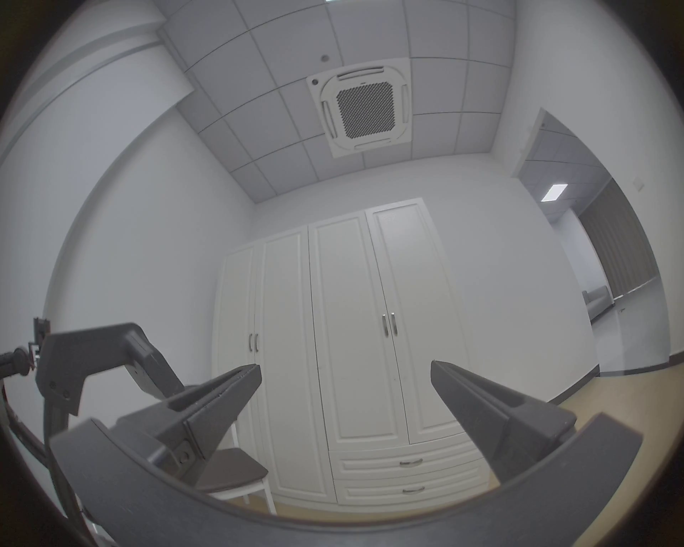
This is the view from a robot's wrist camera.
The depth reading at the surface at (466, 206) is 161.8 centimeters.
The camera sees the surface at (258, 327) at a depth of 105.0 centimeters.
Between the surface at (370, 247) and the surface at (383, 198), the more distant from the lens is the surface at (383, 198).
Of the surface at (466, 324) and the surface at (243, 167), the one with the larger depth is the surface at (243, 167).
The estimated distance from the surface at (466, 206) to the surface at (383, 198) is 88.6 centimeters.
